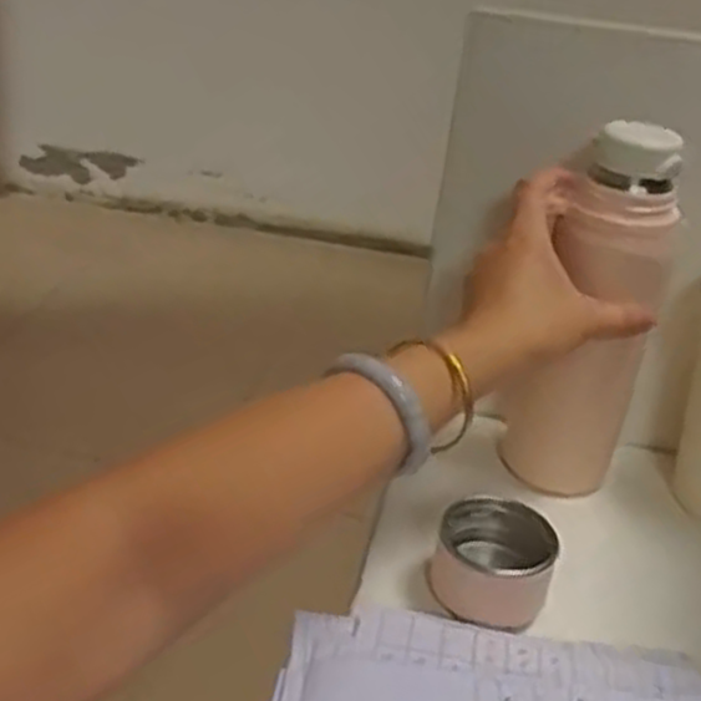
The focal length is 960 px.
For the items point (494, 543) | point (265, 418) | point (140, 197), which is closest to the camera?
point (265, 418)

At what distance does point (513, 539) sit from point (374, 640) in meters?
0.098

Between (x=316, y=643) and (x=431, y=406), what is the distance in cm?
13.2

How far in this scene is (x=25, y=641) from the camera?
1.015 feet

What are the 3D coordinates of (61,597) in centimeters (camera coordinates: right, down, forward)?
(-9.6, 8.2, 31.9)

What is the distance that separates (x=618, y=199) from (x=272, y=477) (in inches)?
10.37

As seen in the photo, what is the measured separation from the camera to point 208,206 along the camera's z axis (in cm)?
285.5

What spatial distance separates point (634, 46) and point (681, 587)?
1.064 ft

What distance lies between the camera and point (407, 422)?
0.436m

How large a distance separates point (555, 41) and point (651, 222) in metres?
0.143

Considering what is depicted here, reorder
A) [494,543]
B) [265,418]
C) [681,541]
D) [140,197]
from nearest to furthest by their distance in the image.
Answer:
1. [265,418]
2. [494,543]
3. [681,541]
4. [140,197]

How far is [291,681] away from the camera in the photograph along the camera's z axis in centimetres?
46.2

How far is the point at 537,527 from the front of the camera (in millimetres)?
531

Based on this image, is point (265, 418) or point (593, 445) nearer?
point (265, 418)

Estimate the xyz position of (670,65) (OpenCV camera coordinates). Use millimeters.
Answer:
(196, -175, 590)

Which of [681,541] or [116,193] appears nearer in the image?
[681,541]

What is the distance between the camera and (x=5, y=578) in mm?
311

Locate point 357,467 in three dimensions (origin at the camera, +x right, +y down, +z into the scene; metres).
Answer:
(0.003, 0.051, 0.422)

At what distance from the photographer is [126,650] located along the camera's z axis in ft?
1.090

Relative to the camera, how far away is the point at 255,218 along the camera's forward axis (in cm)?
294.4

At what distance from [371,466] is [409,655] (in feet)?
0.379

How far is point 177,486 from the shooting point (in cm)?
36.7
